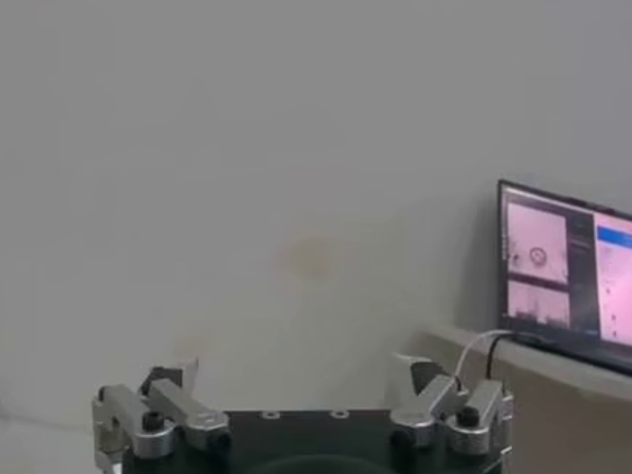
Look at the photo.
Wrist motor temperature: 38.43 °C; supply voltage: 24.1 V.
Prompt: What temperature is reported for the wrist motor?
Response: The reported wrist motor temperature is 38.43 °C.

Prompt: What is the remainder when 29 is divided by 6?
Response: The remainder is 5.

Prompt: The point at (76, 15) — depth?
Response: I'd estimate 25.9 inches.

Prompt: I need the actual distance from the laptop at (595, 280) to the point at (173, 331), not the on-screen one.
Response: Straight line: 25.6 inches.

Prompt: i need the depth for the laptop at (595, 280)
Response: 30.6 inches.

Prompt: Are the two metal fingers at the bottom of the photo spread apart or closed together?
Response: The two metal fingers are spread apart.

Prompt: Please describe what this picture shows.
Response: The picture shows a plain, pale wall with a faint stain, a screen displaying pinkish images on the right, and the metal fingers and black body of a gripper along the bottom edge.

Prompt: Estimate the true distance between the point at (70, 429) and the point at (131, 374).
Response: roughly 4.4 inches

